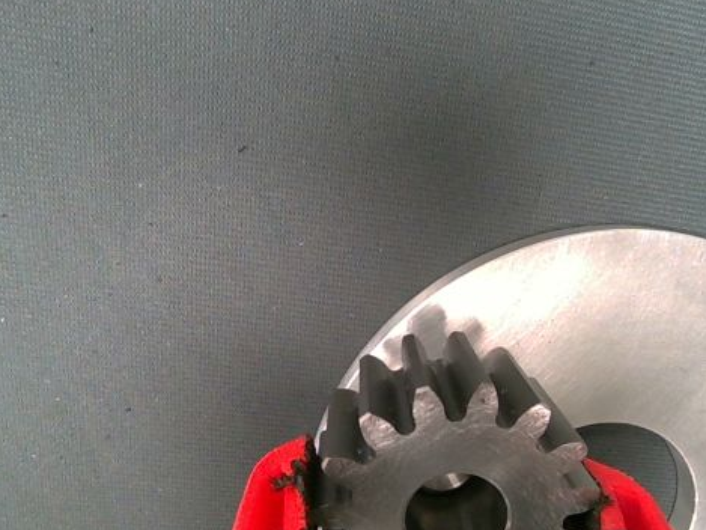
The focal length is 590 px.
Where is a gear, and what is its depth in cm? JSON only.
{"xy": [452, 491], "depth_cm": 9.8}
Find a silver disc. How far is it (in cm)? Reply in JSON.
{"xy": [666, 333], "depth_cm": 12.3}
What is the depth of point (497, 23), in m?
0.110
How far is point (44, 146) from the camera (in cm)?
10.8
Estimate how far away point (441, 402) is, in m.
0.083
